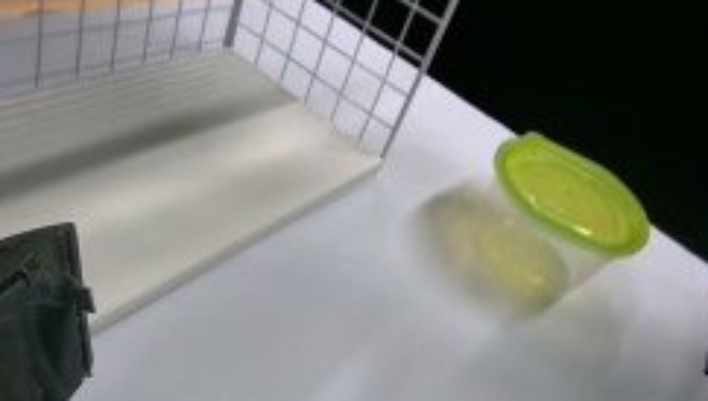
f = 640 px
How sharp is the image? The image is soft and somewhat blurry, with little fine detail.
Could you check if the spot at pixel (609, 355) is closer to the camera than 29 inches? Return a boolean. true
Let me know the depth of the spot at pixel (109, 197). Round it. 12 inches
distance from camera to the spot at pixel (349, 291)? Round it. 14 inches
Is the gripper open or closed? It looks open
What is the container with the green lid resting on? It is resting on a white surface, next to a white board with a wire grid.
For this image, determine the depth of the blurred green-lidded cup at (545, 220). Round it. 14 inches
